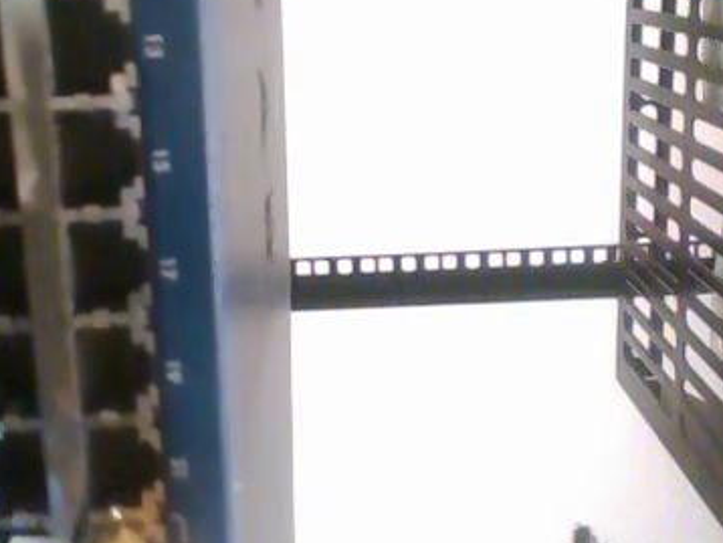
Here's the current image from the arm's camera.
[INFO] pixel (93, 47) camera range: 5.9 in
[INFO] Euclidean the blue switch located at (204, 114)–pixel (328, 225): 33.2 in
[INFO] the blue switch located at (204, 114) z-depth: 6.0 in
[INFO] measured depth of pixel (99, 110): 6.0 in
[INFO] d(pixel (128, 362), pixel (41, 190)): 1.0 in
